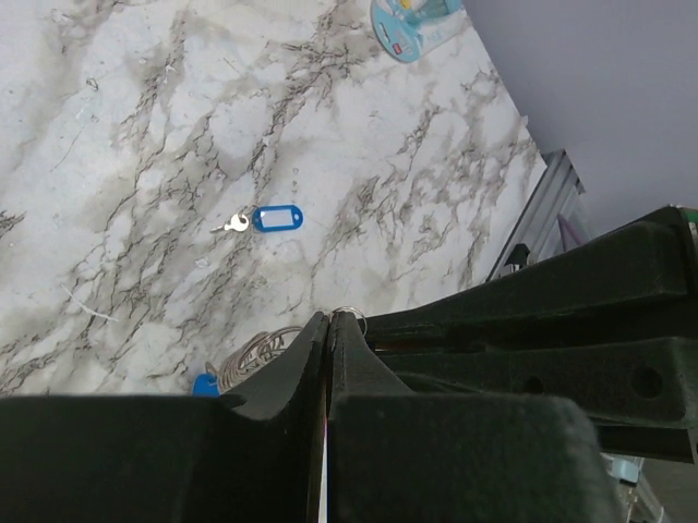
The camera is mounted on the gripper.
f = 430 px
| camera range to point column 69, row 68 | 11.3 in |
| distance camera to point column 483, row 75 | 22.9 in |
| point column 116, row 336 distance to camera | 11.6 in |
| range delta point column 181, row 315 minus point column 482, row 403 | 11.4 in |
| point column 335, row 300 camera distance | 16.1 in |
| point column 134, row 229 distance from lens | 12.0 in |
| est. distance point column 116, row 336 to point column 181, row 315 | 1.8 in |
